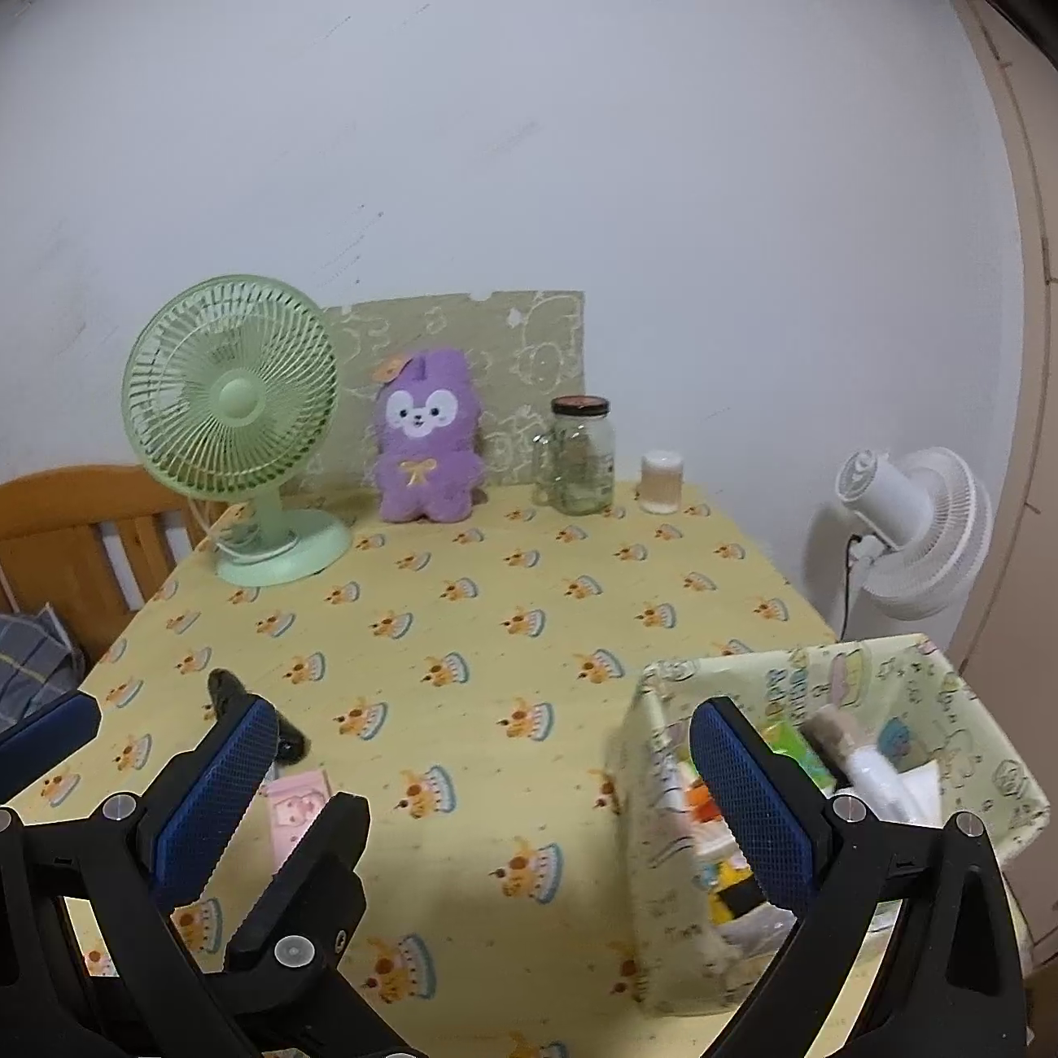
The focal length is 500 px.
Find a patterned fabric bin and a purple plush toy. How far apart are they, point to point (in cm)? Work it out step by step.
Patterned fabric bin: at (701, 964), depth ≈ 10.5 cm
Purple plush toy: at (430, 468), depth ≈ 59.8 cm
Difference in the image plane ≈ 26.7 cm
Depth difference = 59.8 − 10.5 = 49.3 cm
Total distance = √(difference in the image plane² + depth difference²) = √(26.7² + 49.3²) = 56.1 cm
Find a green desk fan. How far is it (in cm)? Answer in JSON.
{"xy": [231, 376], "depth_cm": 37.5}
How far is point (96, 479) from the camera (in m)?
0.66
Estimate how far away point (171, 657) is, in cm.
40.1
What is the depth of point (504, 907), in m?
0.21
